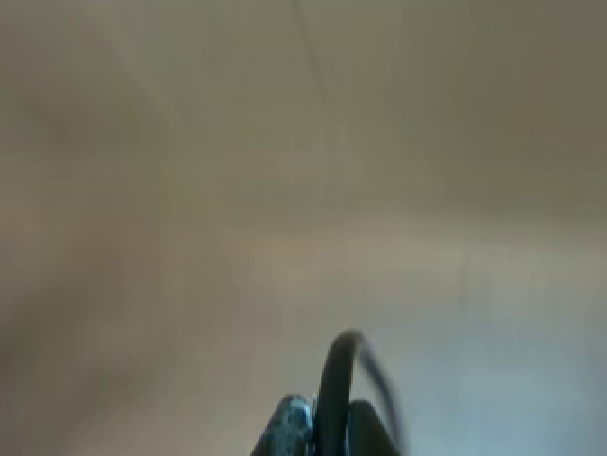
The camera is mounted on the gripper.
Determine the distance from the spot at pixel x=128, y=251 to the spot at pixel x=116, y=137. Measure in centimetres. Estimated: 11.2 centimetres.
The spot at pixel x=128, y=251 is less than 100 centimetres from camera, true? Write 1 for yes and 0 for no. 1
camera to the spot at pixel x=116, y=137 distance pls
Measure in centimetres. 55.8 centimetres or so.
So how far away from us is the spot at pixel x=154, y=260 in this picture (centimetres)? It's about 57.8 centimetres away.
